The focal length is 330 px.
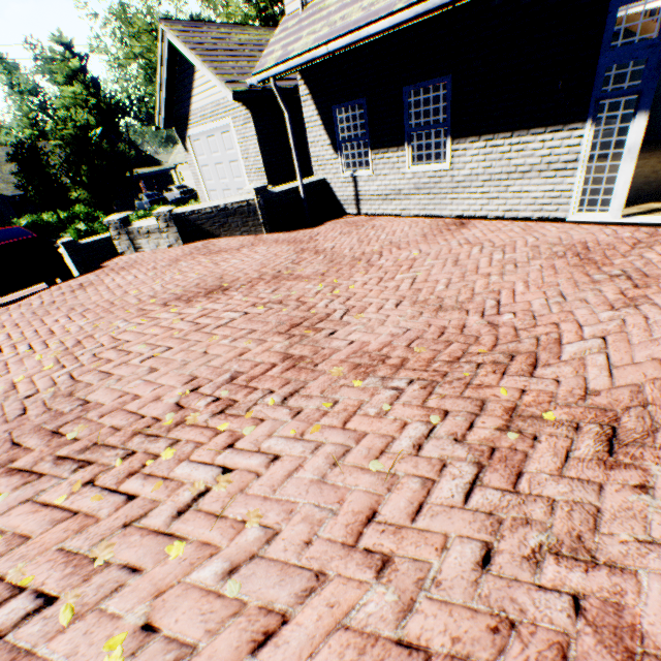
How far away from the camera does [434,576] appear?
1606mm

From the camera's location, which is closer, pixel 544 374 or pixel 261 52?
pixel 544 374

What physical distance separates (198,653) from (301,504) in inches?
30.4

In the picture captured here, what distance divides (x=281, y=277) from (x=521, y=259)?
3693 mm

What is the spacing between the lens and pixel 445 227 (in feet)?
22.7

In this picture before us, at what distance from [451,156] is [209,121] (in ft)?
30.1

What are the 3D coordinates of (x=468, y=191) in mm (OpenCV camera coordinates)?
(2871, -2893, 6883)

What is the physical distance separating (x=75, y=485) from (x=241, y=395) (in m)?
1.29

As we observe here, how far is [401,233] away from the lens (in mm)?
6957

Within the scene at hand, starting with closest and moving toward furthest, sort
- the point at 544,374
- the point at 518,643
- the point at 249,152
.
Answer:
the point at 518,643, the point at 544,374, the point at 249,152

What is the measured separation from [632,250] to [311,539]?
5.66 metres

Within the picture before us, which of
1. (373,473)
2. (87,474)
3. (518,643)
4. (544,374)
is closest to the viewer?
(518,643)

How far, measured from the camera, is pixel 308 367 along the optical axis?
3.23 m

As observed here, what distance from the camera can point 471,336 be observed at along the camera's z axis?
338 centimetres

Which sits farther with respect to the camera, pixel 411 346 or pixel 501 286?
pixel 501 286

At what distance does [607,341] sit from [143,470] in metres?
4.03

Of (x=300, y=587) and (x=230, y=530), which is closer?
(x=300, y=587)

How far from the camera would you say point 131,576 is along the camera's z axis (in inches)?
69.6

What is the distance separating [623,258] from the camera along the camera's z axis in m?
4.45

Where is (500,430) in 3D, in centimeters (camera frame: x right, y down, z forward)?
(119, 70, 232)

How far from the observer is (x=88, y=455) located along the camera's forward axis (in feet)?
8.37

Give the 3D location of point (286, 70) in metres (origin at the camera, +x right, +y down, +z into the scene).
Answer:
(-0.91, -5.39, 6.86)

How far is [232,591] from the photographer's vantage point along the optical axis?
5.41ft
